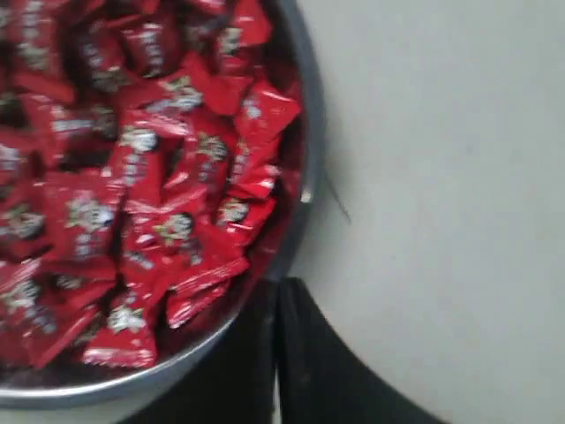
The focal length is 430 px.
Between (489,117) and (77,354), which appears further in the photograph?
(489,117)

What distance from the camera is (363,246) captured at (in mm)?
226

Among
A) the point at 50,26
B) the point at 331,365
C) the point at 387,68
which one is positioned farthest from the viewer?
the point at 387,68

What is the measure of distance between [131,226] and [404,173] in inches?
5.29

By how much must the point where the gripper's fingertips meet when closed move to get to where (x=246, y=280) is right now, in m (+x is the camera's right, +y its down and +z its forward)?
(-0.015, 0.007, 0.075)

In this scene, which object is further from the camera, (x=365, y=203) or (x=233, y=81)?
(x=365, y=203)

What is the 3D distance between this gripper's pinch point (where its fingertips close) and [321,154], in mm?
77

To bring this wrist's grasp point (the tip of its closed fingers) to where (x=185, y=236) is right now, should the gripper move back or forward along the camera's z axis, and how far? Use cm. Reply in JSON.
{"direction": "forward", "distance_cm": 6.1}

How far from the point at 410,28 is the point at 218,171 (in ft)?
0.382

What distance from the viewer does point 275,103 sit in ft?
0.593

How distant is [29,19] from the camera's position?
0.523 ft

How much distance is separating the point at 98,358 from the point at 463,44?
22.2 centimetres

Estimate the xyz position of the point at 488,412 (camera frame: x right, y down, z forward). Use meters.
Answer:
(0.118, 0.125, 0.250)

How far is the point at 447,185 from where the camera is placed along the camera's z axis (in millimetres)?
228

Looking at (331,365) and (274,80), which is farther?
(274,80)

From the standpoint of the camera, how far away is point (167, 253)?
18.6 centimetres

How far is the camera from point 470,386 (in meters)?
0.246

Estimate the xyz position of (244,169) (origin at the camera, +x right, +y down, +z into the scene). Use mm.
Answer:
(-16, -11, 193)

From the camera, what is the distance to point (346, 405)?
0.205 feet

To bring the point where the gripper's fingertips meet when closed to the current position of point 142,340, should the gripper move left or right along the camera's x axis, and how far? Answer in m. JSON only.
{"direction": "left", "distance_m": 0.057}

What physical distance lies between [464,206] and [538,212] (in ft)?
0.140

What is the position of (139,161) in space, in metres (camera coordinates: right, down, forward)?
(-0.058, -0.013, 0.181)

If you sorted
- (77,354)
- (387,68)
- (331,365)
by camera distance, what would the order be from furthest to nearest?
(387,68), (77,354), (331,365)

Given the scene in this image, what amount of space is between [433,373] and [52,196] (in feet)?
0.695

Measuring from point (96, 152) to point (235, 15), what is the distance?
0.267 ft

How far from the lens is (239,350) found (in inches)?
3.15

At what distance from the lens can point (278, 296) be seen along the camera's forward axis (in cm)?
10.2
